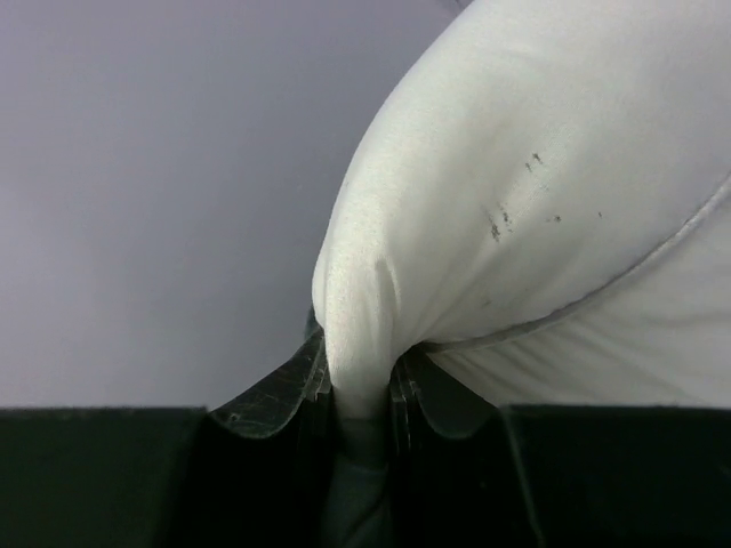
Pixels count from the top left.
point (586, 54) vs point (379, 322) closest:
Point (379, 322)
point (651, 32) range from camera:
21.5 centimeters
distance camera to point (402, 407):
8.3 centimeters
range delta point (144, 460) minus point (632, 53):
-18.3 centimeters
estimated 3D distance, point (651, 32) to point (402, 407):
23.5 centimeters
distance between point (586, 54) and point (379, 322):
18.0 centimeters
